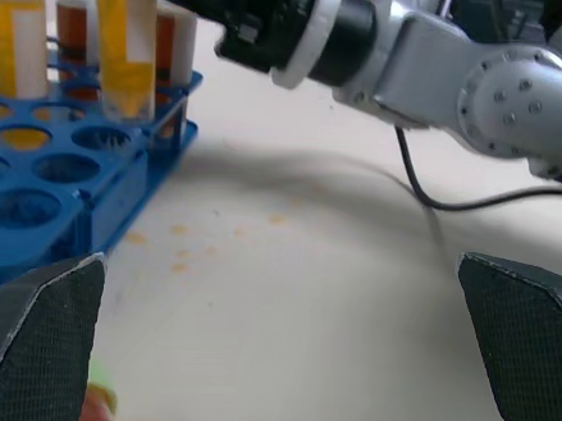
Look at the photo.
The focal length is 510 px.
Which is at less depth: pixel 499,126 or pixel 543,285? pixel 543,285
Of pixel 528,243 and pixel 425,17, which has the smaller depth? pixel 425,17
Find which of pixel 385,380 and pixel 502,138 lies farther from the camera. pixel 502,138
Depth estimate for pixel 338,213, please. around 316 millimeters
